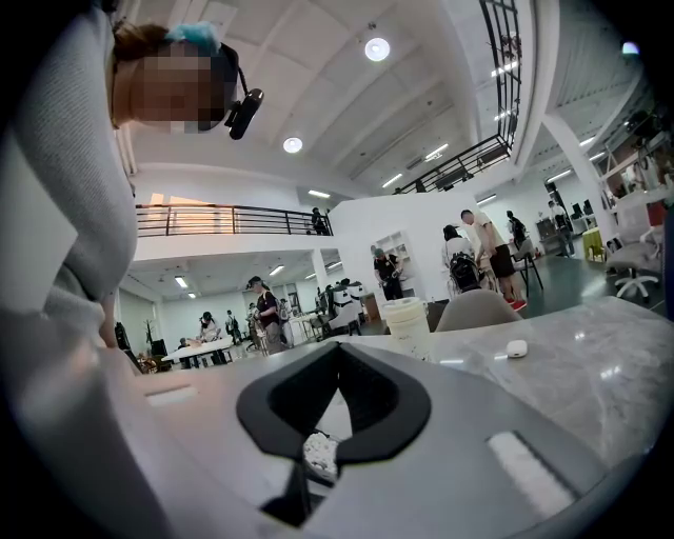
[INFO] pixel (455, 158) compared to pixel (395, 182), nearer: pixel (455, 158)
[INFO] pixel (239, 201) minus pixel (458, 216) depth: 92 centimetres
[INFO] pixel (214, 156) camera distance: 318 centimetres
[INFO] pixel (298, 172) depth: 503 centimetres
